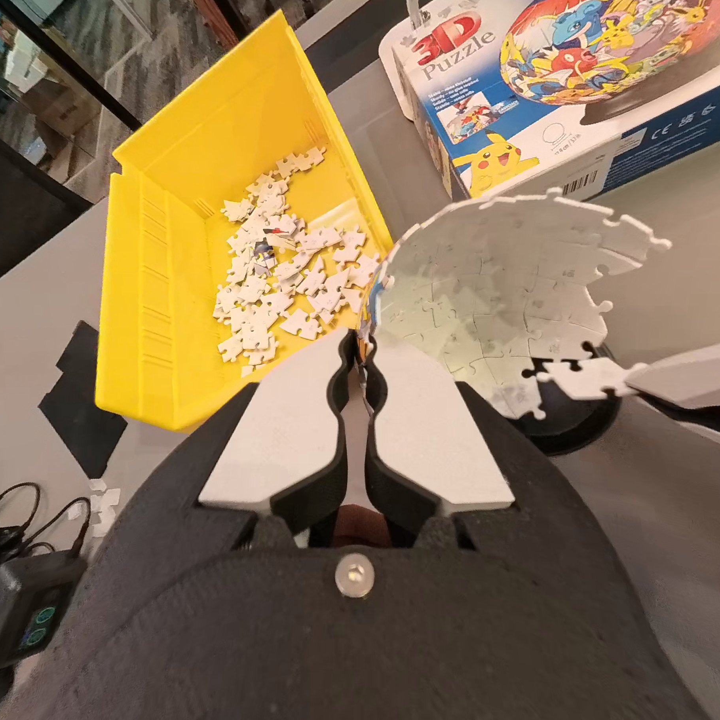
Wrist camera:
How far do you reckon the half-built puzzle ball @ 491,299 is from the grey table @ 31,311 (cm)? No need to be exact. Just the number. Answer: 74
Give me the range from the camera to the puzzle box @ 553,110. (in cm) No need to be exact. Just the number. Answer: 20
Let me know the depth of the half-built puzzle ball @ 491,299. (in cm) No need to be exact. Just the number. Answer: 18
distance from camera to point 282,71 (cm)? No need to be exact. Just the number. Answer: 30
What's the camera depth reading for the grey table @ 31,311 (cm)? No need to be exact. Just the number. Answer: 55
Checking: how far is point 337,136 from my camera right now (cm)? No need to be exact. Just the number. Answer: 19
